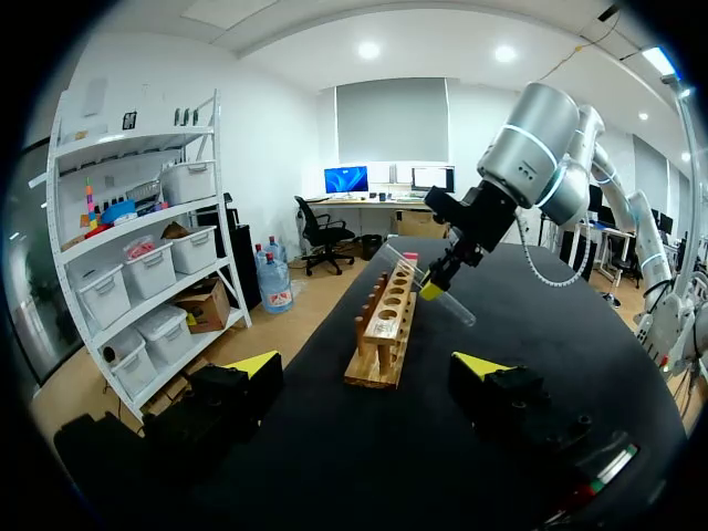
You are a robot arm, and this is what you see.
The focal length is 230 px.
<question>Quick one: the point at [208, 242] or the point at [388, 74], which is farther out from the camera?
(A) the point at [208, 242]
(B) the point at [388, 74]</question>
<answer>B</answer>
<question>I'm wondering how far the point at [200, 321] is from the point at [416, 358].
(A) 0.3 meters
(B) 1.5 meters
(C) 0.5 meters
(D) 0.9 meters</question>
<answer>B</answer>
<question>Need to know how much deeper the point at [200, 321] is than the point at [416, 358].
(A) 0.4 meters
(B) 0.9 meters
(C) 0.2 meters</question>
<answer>B</answer>
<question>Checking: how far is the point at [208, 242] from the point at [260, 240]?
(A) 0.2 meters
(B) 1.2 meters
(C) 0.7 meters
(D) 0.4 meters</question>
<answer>B</answer>
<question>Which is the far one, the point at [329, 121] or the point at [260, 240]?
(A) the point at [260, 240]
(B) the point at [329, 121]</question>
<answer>B</answer>
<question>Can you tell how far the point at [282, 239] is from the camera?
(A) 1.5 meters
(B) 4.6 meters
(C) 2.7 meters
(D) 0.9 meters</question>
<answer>C</answer>
